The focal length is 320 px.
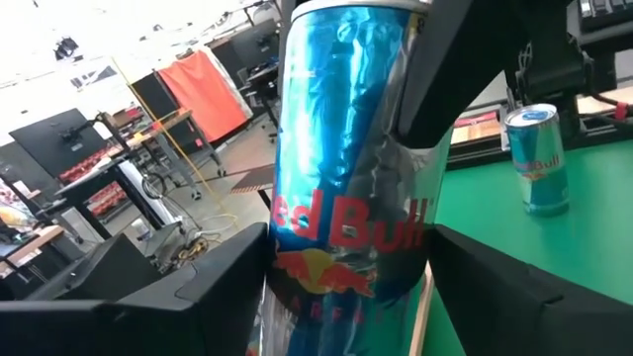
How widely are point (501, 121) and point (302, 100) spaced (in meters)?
0.651

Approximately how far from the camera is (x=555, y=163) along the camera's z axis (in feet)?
1.214

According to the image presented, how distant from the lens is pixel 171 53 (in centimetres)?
478.0

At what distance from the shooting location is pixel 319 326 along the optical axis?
85 mm

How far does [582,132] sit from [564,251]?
23.0cm

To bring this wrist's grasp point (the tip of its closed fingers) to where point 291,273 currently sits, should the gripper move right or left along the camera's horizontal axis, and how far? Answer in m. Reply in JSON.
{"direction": "left", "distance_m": 0.018}

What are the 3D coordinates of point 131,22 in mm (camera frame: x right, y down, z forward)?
(-2669, -2248, 4490)

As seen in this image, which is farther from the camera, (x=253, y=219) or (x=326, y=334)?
(x=253, y=219)

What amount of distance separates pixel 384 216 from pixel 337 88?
0.033 meters

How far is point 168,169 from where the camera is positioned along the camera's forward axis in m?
4.259

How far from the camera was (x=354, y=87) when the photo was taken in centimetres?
7.6

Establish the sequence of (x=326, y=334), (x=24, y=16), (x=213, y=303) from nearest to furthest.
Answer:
(x=213, y=303) → (x=326, y=334) → (x=24, y=16)

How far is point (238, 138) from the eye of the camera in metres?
5.479

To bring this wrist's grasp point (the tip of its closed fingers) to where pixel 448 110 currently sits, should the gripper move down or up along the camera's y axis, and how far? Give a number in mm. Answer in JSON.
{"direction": "up", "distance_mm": 36}

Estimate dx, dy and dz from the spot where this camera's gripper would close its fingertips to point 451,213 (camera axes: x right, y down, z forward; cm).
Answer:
(19.3, 3.1, 38.2)

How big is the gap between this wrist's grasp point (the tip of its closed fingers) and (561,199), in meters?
0.407

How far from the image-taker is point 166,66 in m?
4.698

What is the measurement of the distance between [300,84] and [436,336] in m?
0.345

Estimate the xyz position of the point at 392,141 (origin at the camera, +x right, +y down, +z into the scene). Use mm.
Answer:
(17, -9, 77)

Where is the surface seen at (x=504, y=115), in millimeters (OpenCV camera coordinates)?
(366, -130, 627)

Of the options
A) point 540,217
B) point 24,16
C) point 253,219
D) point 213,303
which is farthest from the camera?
point 24,16

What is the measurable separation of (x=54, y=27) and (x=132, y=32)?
2.833 ft

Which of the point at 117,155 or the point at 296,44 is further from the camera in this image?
the point at 117,155

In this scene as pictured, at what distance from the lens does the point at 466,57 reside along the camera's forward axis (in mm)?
70

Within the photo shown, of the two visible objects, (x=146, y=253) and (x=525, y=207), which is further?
(x=146, y=253)

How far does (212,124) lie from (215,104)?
32.4 centimetres

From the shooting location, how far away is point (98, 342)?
3.6 centimetres
